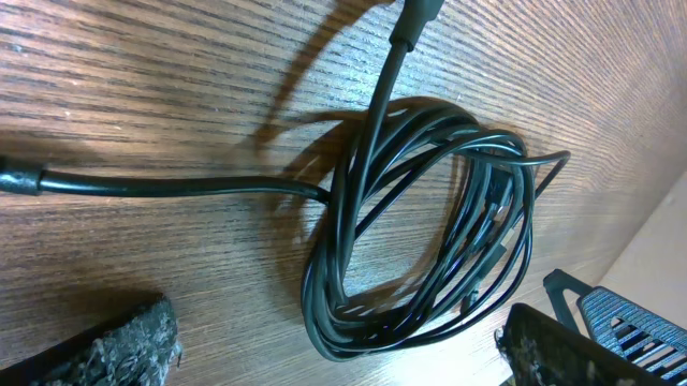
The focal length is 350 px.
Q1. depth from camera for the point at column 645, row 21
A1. ~0.191 metres

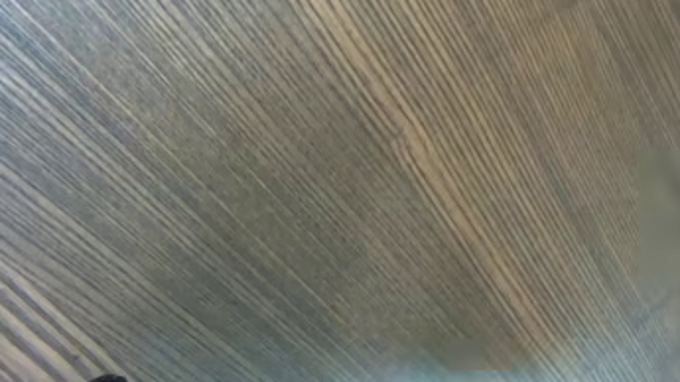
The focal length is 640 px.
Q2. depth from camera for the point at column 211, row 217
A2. ~0.229 metres

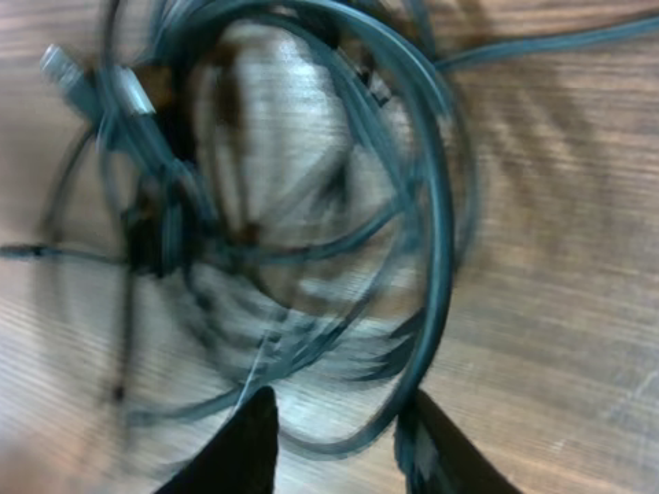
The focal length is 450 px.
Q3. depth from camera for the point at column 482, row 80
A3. ~0.104 metres

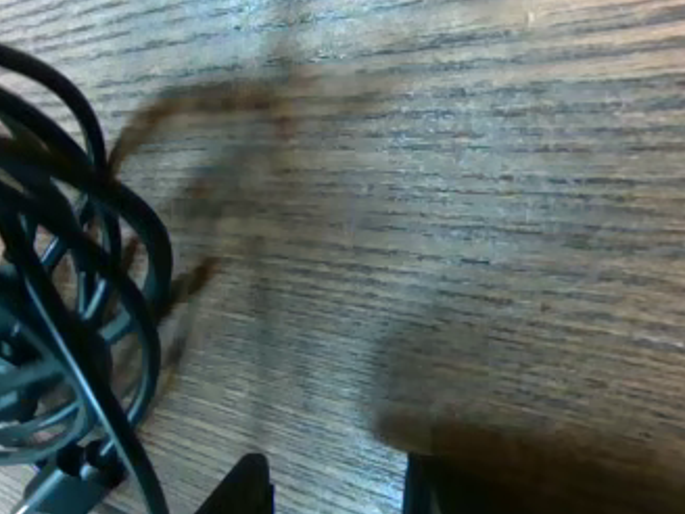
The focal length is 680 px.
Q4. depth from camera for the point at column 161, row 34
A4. ~0.114 metres

